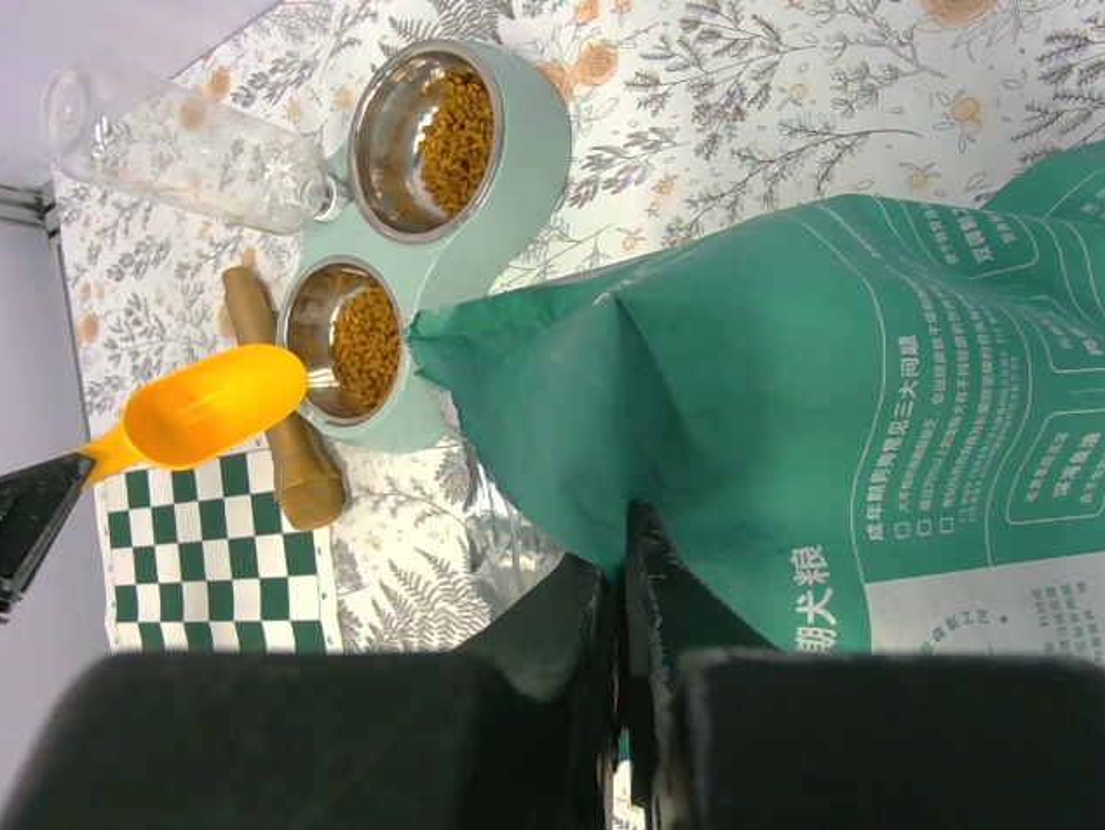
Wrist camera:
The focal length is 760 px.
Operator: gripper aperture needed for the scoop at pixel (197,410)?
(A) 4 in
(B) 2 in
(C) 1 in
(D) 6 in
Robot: (B) 2 in
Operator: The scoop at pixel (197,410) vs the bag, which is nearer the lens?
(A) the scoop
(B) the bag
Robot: (B) the bag
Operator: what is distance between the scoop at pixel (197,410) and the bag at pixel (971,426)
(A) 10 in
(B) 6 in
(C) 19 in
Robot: (C) 19 in
